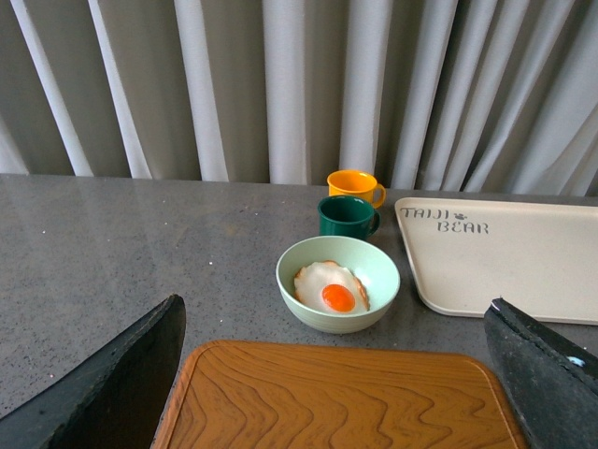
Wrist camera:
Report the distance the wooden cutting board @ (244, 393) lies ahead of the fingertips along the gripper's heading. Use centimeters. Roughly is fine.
Roughly 13 cm
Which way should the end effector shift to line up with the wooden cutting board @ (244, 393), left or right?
Left
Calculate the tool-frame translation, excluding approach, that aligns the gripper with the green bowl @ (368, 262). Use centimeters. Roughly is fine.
7 cm right, 19 cm down
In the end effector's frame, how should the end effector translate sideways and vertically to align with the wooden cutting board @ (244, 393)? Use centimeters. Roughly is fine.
6 cm left, 22 cm down
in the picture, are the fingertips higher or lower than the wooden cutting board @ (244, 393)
Higher
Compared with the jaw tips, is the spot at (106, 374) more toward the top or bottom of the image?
Bottom
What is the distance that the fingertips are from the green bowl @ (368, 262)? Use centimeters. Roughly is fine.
Roughly 35 cm
